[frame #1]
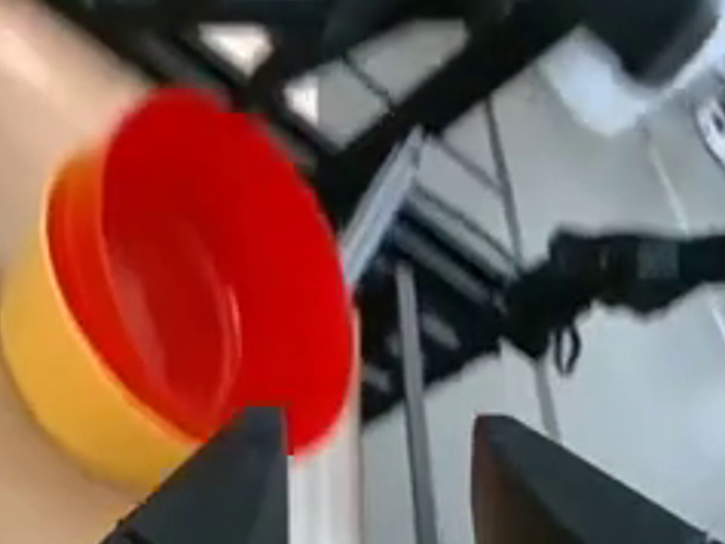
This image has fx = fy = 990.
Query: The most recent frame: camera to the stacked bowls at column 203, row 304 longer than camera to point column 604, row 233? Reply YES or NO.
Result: NO
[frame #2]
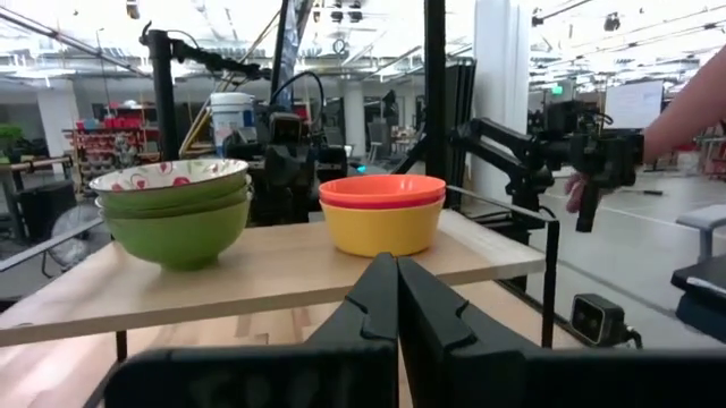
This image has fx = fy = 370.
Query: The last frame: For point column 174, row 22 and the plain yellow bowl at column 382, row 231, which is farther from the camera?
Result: Point column 174, row 22
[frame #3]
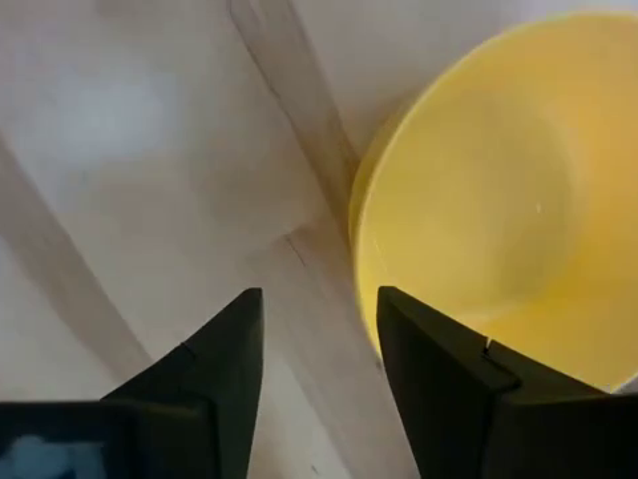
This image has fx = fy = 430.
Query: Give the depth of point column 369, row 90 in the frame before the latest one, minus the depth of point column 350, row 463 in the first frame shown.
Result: 3856 mm
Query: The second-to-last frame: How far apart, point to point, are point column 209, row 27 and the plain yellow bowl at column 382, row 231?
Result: Around 4267 mm
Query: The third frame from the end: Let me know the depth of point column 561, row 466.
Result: Around 89 mm
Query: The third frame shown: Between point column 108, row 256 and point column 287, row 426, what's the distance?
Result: Around 105 mm
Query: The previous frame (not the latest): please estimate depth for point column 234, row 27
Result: Around 3802 mm
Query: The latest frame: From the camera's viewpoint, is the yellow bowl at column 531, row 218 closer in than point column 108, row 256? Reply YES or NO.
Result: NO
